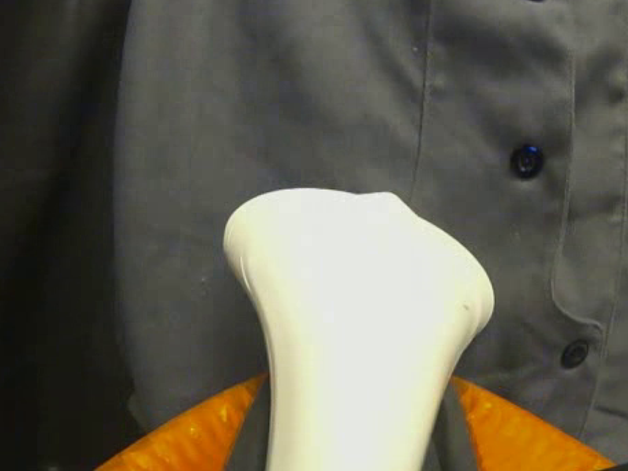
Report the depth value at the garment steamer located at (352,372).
It's 11.9 centimetres away.

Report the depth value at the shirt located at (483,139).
It's 19.9 centimetres away.

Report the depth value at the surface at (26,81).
It's 60.9 centimetres away.

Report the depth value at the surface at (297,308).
It's 13.5 centimetres away.

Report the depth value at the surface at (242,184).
It's 21.5 centimetres away.

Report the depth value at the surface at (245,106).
It's 21.1 centimetres away.

